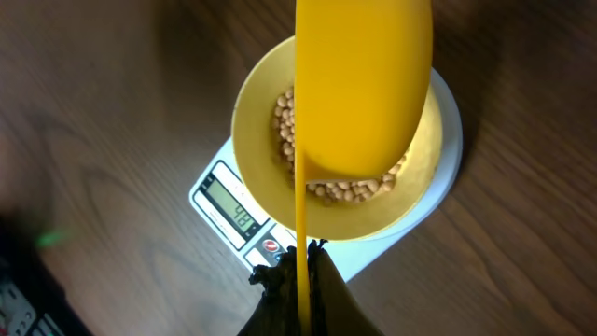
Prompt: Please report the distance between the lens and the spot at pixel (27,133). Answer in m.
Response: The camera is 0.366 metres from the spot at pixel (27,133).

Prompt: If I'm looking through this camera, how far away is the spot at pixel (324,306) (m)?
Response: About 0.062 metres from the camera.

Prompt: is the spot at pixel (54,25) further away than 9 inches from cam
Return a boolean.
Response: true

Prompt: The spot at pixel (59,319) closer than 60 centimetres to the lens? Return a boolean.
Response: true

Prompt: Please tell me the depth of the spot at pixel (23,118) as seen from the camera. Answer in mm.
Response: The spot at pixel (23,118) sits about 364 millimetres away.

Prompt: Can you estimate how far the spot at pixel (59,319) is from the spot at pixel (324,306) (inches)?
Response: The distance is about 18.3 inches.

